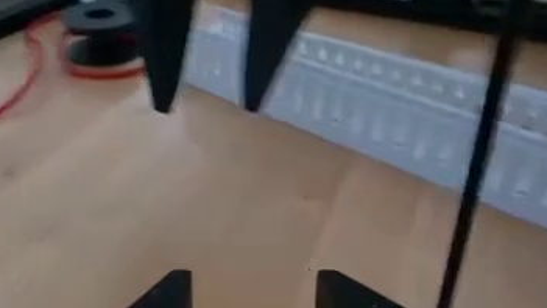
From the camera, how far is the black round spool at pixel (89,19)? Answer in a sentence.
That's 419 millimeters.

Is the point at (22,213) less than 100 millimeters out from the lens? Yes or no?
no

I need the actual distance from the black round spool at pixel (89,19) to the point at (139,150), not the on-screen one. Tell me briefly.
Estimated: 164 millimeters.

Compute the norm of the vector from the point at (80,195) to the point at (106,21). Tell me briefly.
199 millimeters or so.

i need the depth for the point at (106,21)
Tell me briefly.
About 418 millimeters from the camera.

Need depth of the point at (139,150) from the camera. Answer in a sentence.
I'd say 317 millimeters.

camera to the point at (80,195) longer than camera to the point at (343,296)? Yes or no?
yes

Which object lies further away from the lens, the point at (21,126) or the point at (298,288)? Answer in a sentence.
I think the point at (21,126).

